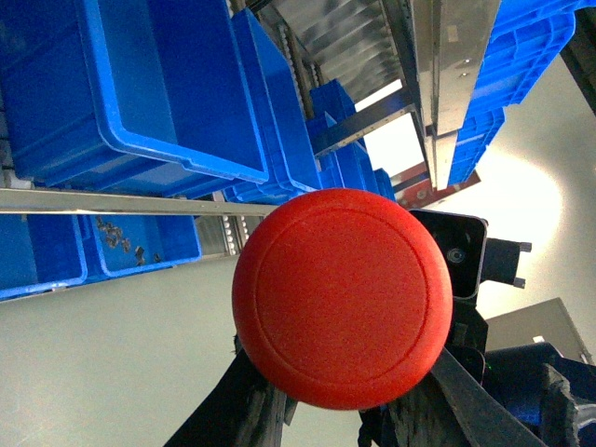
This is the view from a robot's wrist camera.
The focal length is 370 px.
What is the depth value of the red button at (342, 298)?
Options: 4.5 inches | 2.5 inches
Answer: 2.5 inches
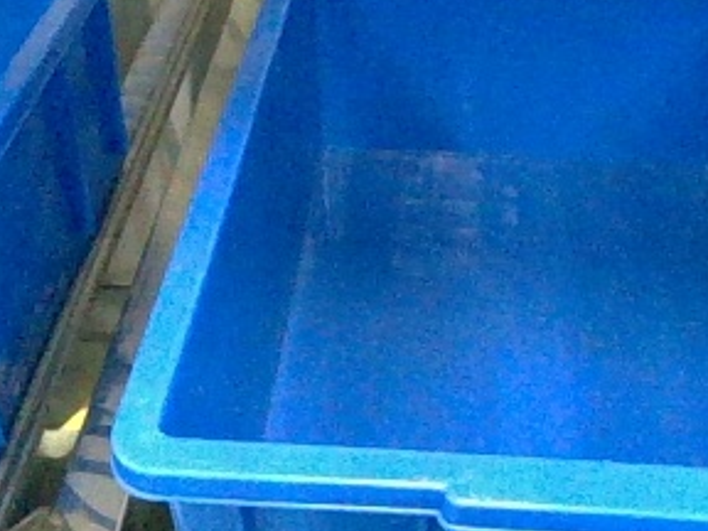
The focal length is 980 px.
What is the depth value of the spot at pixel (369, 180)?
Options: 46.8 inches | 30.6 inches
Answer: 30.6 inches
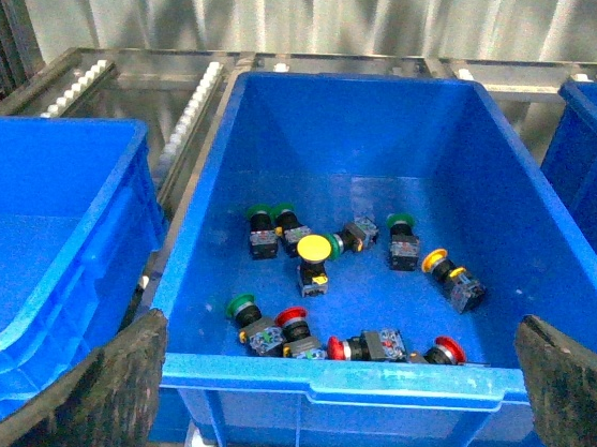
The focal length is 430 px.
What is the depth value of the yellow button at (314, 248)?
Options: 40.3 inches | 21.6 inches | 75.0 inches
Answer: 21.6 inches
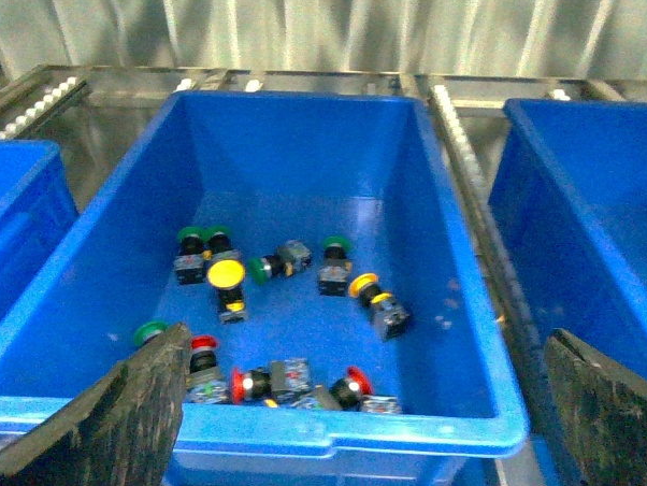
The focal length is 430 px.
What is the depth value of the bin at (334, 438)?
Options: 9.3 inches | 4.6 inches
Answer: 9.3 inches
